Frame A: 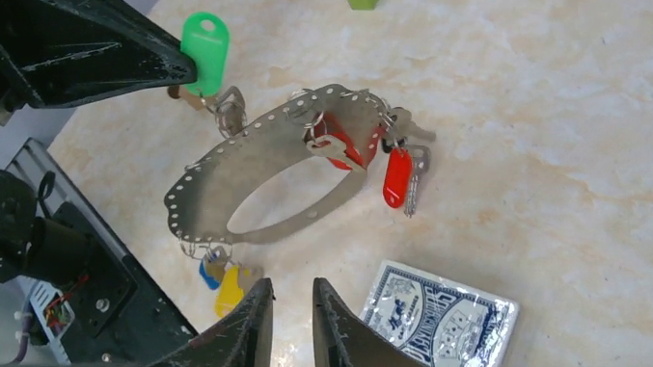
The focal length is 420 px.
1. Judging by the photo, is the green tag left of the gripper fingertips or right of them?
left
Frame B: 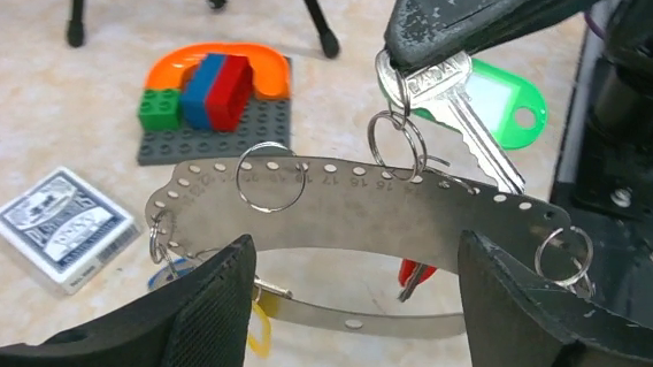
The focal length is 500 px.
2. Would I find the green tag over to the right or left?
right
